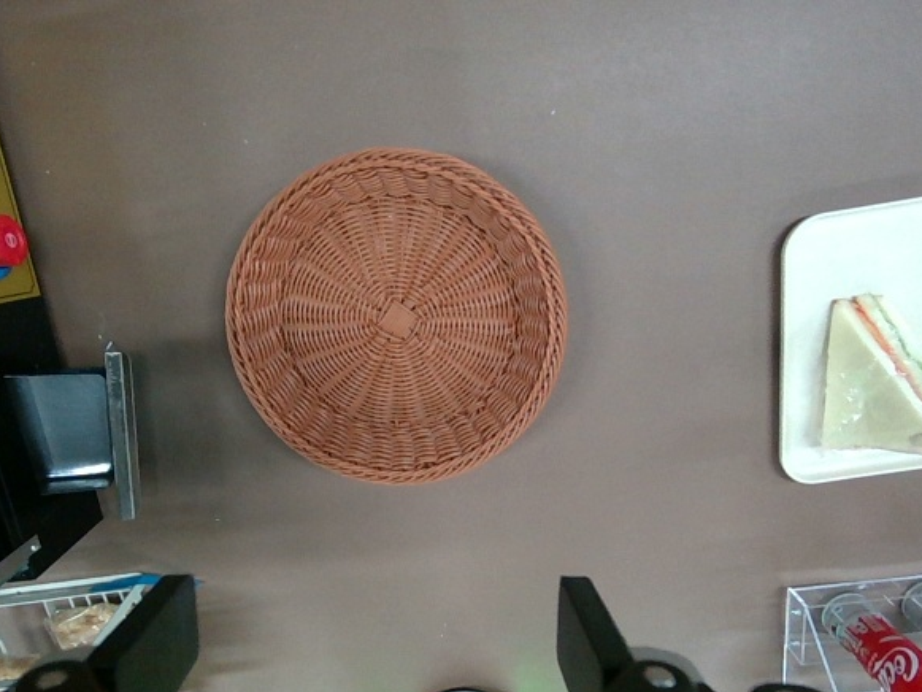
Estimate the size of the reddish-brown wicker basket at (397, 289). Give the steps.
True size ≈ 28.9 cm
Edge pixels: (227, 316), (565, 316)
Apparent size = 565 - 227 = 338 px
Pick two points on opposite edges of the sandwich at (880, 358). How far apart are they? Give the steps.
True size ≈ 13.9 cm
Edge pixels: (875, 447), (884, 300)
Apparent size = sqrt((884 - 875)^2 + (447 - 300)^2) = 147 px
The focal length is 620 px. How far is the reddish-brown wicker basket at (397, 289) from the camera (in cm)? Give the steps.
Distance = focal length * true size / apparent size = 620 * 28.9 / 338 = 53.0 cm
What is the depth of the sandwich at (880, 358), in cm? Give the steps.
Distance = focal length * true size / apparent size = 620 * 13.9 / 147 = 58.6 cm
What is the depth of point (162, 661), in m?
0.129
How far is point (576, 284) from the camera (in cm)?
57.0
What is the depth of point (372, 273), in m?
0.555
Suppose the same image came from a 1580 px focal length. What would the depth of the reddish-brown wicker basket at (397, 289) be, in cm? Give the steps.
Distance = focal length * true size / apparent size = 1580 * 28.9 / 338 = 135.1 cm
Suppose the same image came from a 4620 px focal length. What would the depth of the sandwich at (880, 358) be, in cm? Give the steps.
Distance = focal length * true size / apparent size = 4620 * 13.9 / 147 = 436.9 cm
